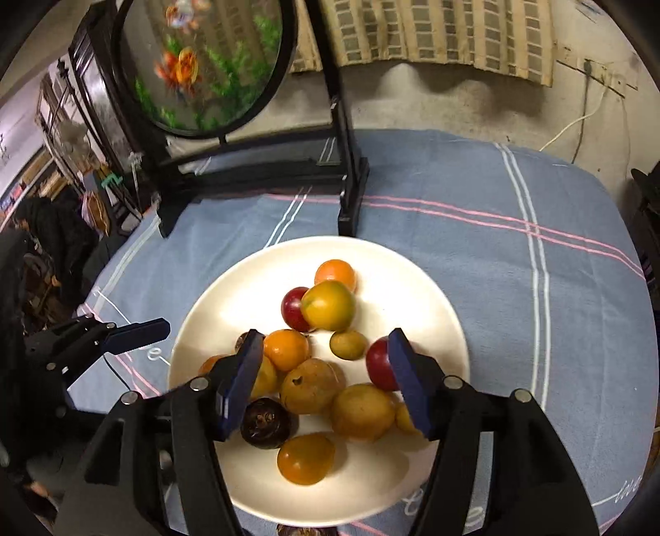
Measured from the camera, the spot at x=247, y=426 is 16.0 centimeters away.
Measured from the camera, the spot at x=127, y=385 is 22.2 centimeters away.
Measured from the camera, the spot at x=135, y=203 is 134.3 centimeters away.
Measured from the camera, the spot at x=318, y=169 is 30.4 centimeters away.
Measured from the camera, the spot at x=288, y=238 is 31.0 centimeters away.
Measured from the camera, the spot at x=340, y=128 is 24.0 centimeters away.
